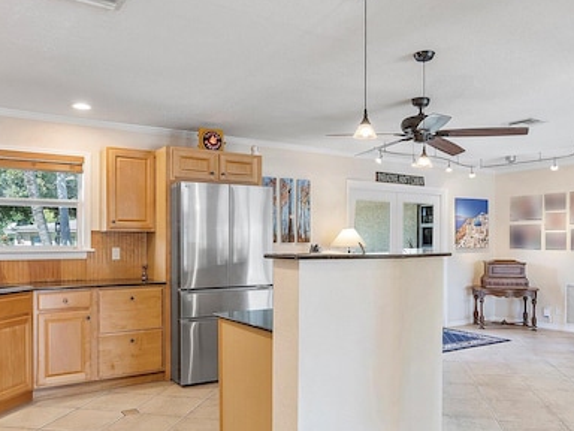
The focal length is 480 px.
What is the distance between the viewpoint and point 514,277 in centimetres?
716

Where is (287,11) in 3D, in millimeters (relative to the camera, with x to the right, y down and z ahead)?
(2, -1047, 2567)

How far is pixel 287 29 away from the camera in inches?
109

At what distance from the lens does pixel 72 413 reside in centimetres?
357

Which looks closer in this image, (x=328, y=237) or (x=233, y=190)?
(x=233, y=190)

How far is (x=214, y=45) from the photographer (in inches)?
119

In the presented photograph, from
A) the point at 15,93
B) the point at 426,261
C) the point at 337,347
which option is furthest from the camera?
the point at 15,93

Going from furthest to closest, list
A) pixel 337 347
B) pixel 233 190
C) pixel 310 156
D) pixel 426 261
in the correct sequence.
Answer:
pixel 310 156
pixel 233 190
pixel 426 261
pixel 337 347

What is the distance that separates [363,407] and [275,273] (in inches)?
26.6

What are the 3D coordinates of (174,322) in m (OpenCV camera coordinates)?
(-1.03, 0.98, 4.35)

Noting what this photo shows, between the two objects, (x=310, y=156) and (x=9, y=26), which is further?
(x=310, y=156)

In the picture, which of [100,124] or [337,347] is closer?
[337,347]

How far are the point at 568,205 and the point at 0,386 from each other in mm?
7220

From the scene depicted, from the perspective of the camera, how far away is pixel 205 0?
2464 mm

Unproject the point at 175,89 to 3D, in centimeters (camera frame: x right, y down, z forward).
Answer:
(-87, -97, 381)

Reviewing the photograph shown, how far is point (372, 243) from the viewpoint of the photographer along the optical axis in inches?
265

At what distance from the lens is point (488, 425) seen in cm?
331

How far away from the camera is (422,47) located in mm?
3001

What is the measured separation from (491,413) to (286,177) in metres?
3.40

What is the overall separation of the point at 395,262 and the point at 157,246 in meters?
3.10

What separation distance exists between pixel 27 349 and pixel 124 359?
2.63 feet

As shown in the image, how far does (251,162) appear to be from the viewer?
494 cm

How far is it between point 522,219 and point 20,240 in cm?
687
